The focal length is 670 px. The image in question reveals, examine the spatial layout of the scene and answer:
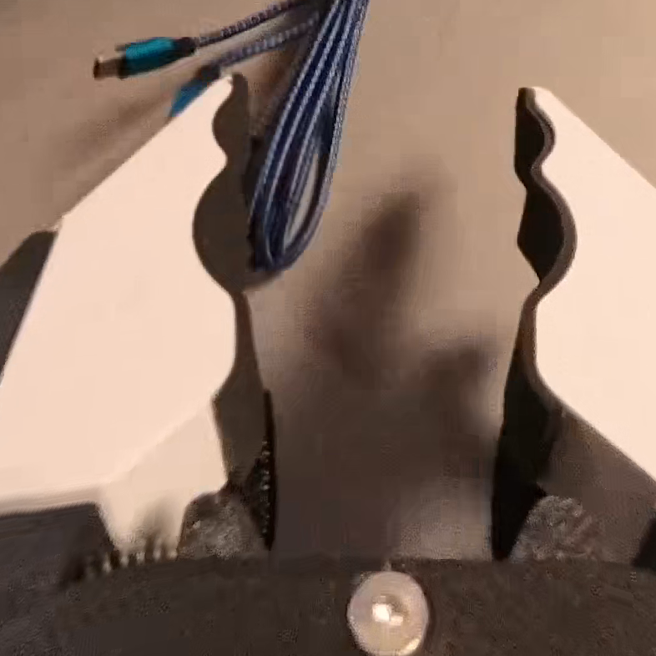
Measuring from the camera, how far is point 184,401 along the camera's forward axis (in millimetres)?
76

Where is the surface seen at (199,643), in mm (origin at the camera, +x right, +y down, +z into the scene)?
(-9, 21, 58)

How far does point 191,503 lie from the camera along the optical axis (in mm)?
78

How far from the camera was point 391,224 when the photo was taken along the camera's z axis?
0.188m

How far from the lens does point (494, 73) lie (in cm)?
17.7

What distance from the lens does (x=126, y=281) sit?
0.089 meters

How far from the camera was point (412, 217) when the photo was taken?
0.185 m

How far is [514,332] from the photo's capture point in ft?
0.569

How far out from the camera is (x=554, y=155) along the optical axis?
105mm

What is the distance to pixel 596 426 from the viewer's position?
2.82 inches
